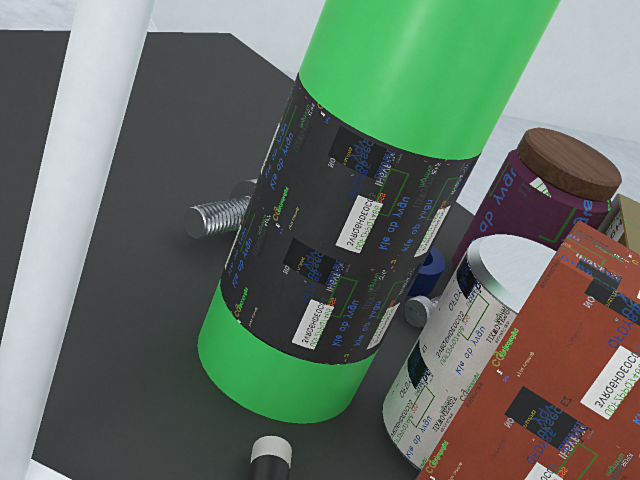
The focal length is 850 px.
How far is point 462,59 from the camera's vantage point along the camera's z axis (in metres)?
0.32

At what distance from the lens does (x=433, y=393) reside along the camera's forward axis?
399mm

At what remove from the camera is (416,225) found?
14.21 inches

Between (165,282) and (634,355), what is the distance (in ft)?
0.93

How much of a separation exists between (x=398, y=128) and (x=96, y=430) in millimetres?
183

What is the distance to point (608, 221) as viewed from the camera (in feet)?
1.82

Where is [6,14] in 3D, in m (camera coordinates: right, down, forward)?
(-0.581, -0.418, 1.568)

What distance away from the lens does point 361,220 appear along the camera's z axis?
353 mm

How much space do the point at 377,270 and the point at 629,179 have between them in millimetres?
3487

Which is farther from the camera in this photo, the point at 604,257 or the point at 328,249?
the point at 328,249

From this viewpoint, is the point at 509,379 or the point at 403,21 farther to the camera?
the point at 403,21

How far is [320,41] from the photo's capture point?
1.126ft

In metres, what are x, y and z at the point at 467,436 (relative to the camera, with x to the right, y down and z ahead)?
(0.050, 0.067, 0.287)

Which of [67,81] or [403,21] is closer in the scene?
[67,81]

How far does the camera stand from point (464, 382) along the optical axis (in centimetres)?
38.7

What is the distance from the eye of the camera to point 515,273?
384 mm

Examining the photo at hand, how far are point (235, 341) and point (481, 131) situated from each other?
0.497 ft
